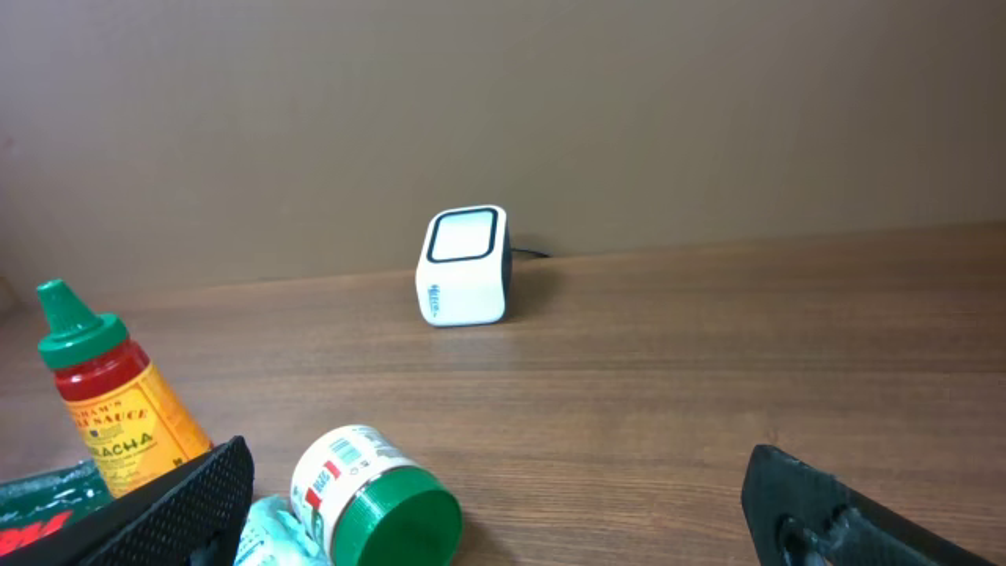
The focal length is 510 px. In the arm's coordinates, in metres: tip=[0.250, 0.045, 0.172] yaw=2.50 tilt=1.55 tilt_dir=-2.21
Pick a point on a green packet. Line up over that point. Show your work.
Green packet: pixel (47, 500)
Spot straight below the gripper: below the picture
Gap right in the picture ~ -0.356 m
Gap up in the picture ~ 0.184 m
Picture right, in the arm's axes = (cos(yaw), sin(yaw)) = (cos(2.50), sin(2.50)) = (-0.801, 0.598)
Picture up, in the arm's axes = (-sin(yaw), cos(yaw)) = (-0.598, -0.801)
Move = gap right * picture right + gap up * picture up = -0.356 * (-0.801, 0.598) + 0.184 * (-0.598, -0.801) = (0.175, -0.360) m
Target = tip + move = (0.250, 0.045) + (0.175, -0.360) = (0.425, -0.315) m
Length of the move = sqrt(0.175**2 + (-0.360)**2) = 0.400 m
Lined up before the move (within 0.02 m)? 0.400 >= 0.02, so no
